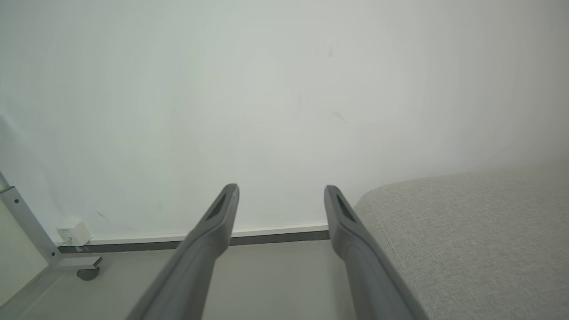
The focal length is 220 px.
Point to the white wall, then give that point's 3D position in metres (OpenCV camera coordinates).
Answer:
(266, 89), at (-0.046, -0.236, 0.577)

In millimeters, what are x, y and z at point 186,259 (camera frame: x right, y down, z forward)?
(-31, 26, 69)

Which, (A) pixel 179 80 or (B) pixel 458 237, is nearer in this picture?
(B) pixel 458 237

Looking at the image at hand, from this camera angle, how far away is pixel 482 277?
0.22 m

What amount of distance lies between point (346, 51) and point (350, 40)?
0.082 ft

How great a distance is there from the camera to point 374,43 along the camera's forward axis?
20.21 inches

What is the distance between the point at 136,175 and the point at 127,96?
25.3 centimetres

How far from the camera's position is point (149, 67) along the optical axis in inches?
22.46

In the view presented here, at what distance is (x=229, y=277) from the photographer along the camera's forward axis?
699mm

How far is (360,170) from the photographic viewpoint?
2.159ft

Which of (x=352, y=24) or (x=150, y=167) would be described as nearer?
(x=352, y=24)

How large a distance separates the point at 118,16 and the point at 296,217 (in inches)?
29.53

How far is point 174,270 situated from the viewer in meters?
0.07

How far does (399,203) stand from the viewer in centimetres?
36.4

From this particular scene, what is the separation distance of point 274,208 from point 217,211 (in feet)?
2.15

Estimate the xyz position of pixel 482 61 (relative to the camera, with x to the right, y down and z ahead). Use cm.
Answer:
(49.0, -28.7, 50.6)

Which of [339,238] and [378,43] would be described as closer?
[339,238]

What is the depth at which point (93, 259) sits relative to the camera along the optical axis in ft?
2.38
